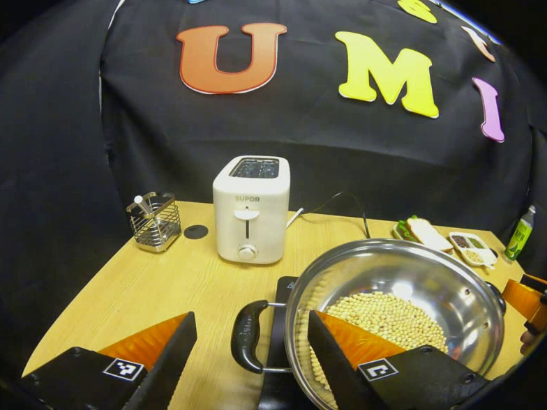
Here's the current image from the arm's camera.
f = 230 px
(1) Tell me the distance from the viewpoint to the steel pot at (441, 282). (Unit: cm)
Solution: 22.8 cm.
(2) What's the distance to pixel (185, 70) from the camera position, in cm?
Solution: 48.3 cm.
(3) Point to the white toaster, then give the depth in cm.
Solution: (251, 208), 31.9 cm
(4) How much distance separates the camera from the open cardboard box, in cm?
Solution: This photo doesn't show any open cardboard box.
